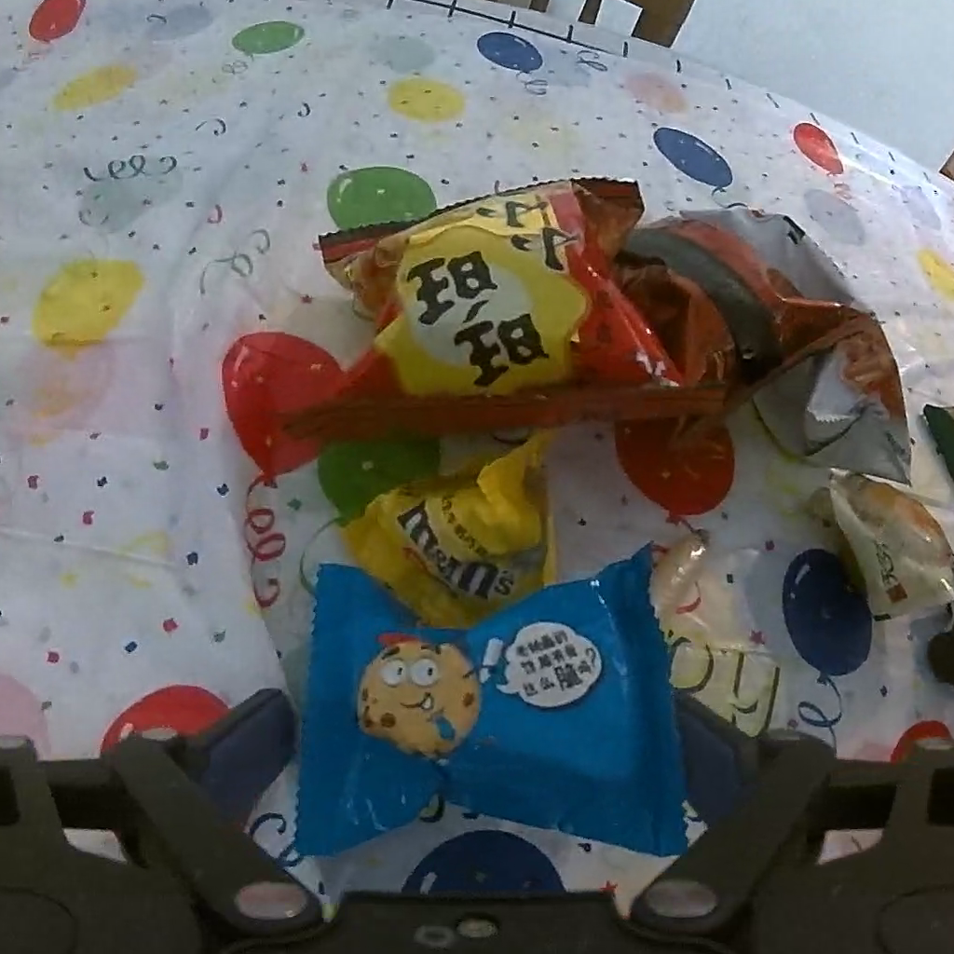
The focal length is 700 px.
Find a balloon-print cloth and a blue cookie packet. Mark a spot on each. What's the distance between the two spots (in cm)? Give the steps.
Balloon-print cloth: pixel (15, 515), depth ≈ 16.1 cm
Blue cookie packet: pixel (538, 713), depth ≈ 13.4 cm
Gap across the image ≈ 14.6 cm
Depth gap = 16.1 - 13.4 = 2.7 cm
Straight-line distance = √(gap across the image² + depth gap²) = √(14.6² + 2.7²) = 14.8 cm
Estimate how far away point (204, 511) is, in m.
0.173
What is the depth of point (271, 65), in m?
0.284
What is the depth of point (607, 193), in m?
0.188
